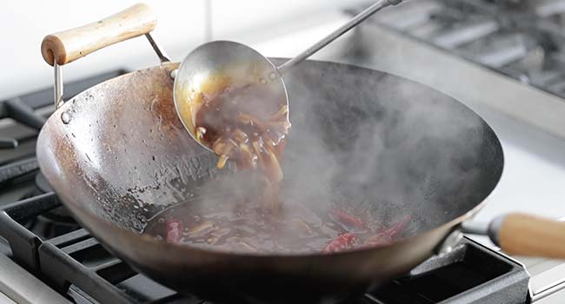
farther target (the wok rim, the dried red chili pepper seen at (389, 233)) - The dried red chili pepper
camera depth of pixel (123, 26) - 1.2 meters
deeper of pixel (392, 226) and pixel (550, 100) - Pixel (550, 100)
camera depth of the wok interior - 1.3 meters
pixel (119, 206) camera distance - 1.2 meters
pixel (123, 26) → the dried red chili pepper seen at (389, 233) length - 0.3 meters
